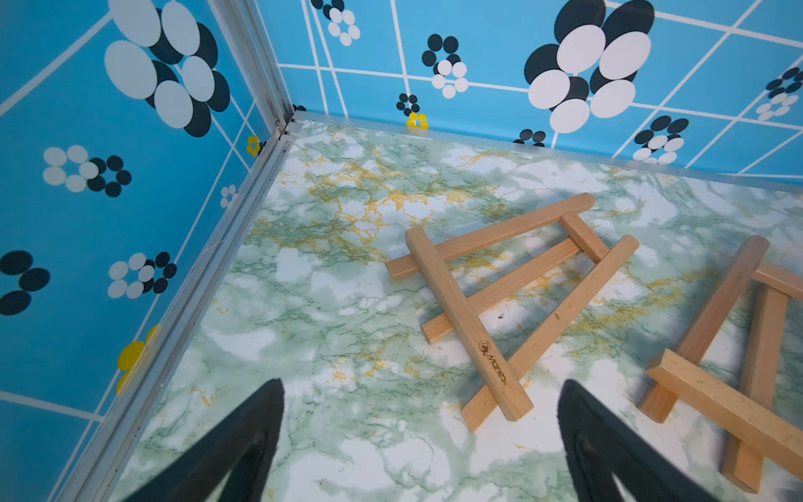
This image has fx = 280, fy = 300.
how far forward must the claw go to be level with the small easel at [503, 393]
about 9.5 centimeters

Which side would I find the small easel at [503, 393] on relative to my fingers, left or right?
right

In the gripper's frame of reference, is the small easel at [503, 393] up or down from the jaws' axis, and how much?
down: 13.2 centimeters

